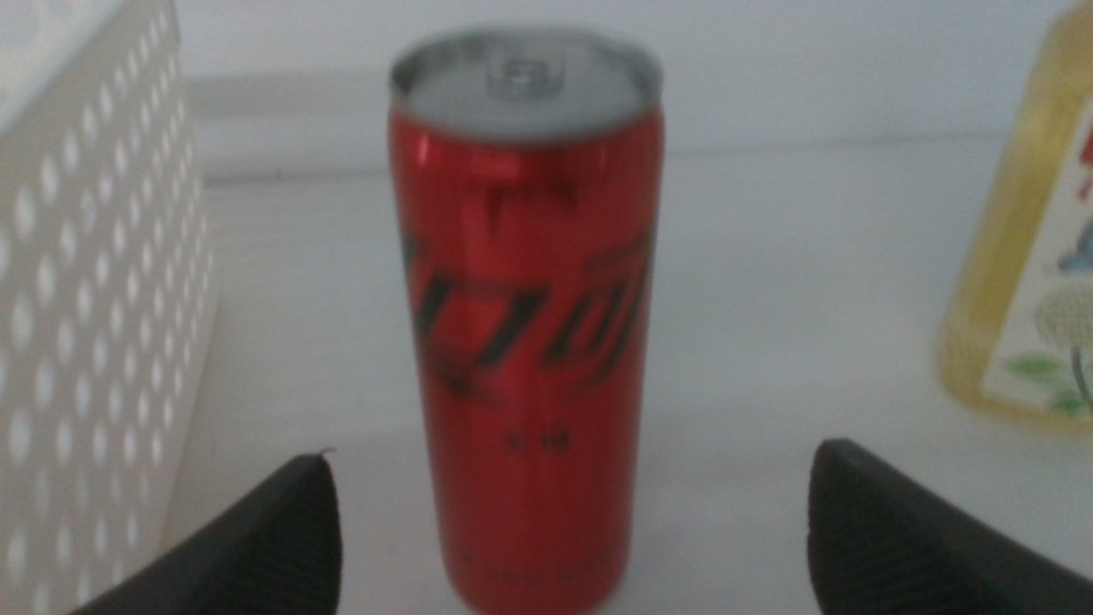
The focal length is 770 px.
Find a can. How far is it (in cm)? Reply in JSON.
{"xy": [525, 308], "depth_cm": 14.7}
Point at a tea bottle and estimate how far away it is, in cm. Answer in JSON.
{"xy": [1025, 257], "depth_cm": 24.9}
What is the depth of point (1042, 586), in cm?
7.5
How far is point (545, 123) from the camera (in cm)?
13.2
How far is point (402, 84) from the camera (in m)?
0.144
